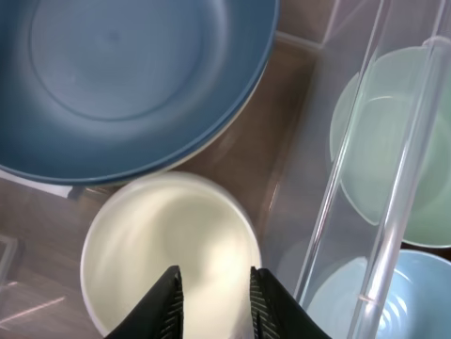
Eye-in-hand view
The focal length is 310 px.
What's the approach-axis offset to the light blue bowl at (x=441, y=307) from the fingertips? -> 7.2 centimetres.
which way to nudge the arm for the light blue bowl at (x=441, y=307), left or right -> Right.
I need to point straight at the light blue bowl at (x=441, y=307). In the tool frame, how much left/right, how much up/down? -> Right by 14.2 centimetres, down by 9.4 centimetres.
